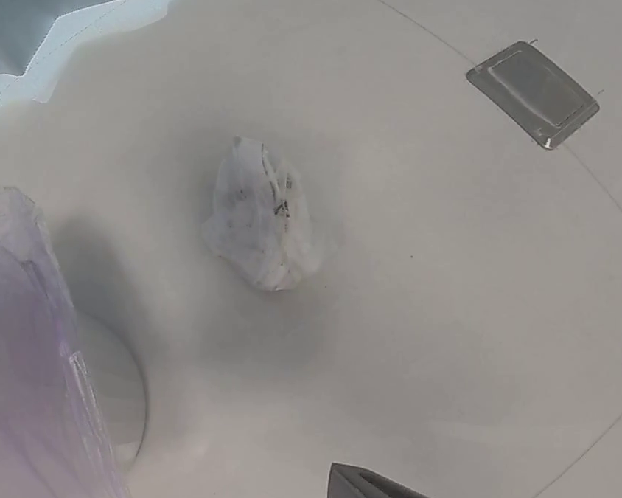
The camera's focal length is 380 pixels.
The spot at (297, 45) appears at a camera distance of 44.6cm.
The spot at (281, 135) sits 39.2cm from the camera.
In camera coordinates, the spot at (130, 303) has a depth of 32.2cm.
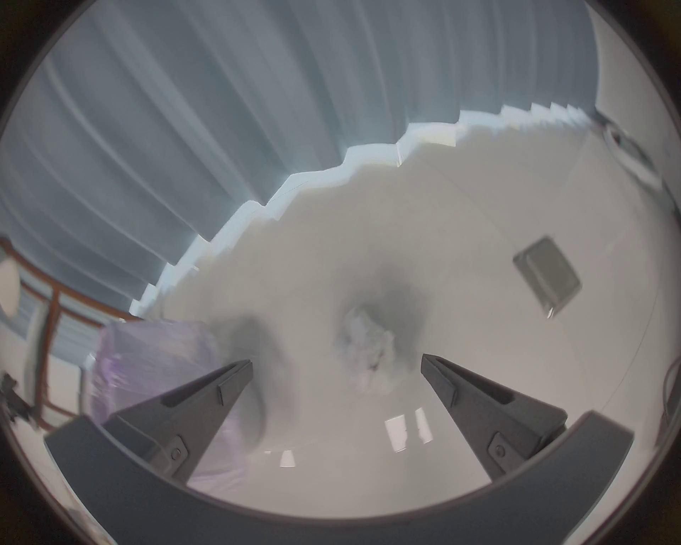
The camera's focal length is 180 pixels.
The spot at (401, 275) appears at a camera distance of 29.8cm.
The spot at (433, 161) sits 38.7cm from the camera.
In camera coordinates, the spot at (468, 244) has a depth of 27.9cm.
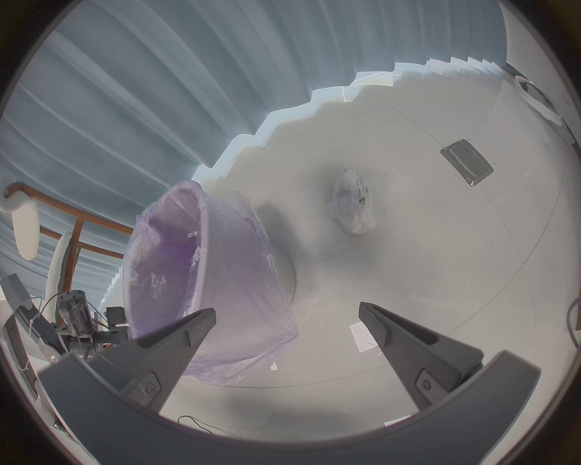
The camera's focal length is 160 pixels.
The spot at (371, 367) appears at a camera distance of 20.8cm.
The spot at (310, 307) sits 29.2cm from the camera.
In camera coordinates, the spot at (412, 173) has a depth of 28.3cm.
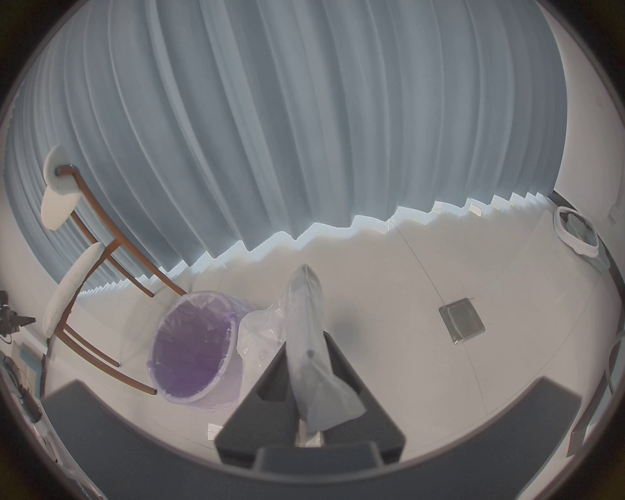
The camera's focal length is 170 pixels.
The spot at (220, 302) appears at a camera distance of 29.7cm.
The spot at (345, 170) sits 53.6cm from the camera.
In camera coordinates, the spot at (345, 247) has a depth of 67.0cm.
